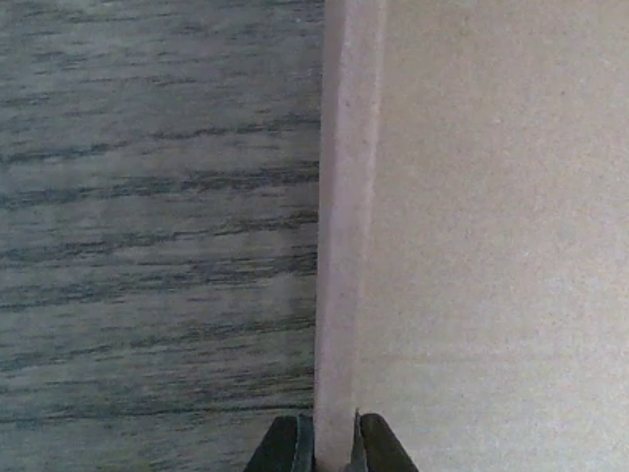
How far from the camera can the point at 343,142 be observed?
0.079m

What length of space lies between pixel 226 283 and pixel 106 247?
0.080ft

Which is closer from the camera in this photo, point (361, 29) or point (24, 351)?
point (361, 29)

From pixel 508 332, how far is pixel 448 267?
17mm

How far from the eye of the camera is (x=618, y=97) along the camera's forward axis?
0.119m

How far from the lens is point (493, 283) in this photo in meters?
0.116

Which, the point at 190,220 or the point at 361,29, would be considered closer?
the point at 361,29

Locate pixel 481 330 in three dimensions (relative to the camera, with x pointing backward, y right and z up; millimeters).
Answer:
(-116, 31, -18)

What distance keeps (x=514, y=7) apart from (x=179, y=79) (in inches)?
2.60

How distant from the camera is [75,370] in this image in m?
0.120

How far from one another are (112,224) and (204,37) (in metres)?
0.041

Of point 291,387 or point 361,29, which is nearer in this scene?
point 361,29

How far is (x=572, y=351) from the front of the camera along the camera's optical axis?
0.119 m

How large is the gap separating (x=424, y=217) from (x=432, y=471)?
0.047 metres

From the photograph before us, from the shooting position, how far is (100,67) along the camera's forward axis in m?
0.121

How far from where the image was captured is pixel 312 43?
0.409 ft

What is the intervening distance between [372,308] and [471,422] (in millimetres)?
29

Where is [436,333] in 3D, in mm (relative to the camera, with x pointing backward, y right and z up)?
(-114, 23, -18)

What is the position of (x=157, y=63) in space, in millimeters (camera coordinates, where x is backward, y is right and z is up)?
(-122, -31, 34)

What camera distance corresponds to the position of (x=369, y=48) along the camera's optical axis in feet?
0.253

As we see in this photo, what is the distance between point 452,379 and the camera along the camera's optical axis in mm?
115
